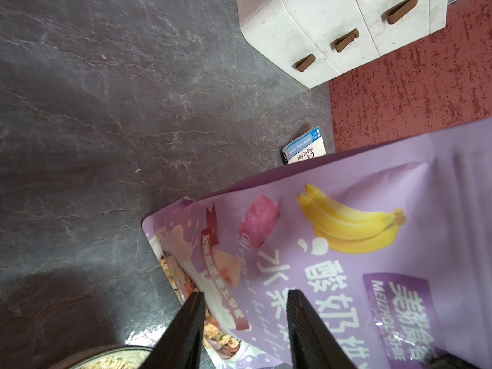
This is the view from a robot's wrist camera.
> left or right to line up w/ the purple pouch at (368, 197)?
Should be right.
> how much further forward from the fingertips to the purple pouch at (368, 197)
Approx. 11 millimetres.
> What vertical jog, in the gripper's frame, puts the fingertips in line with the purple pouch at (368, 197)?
The gripper should go 45 millimetres up.
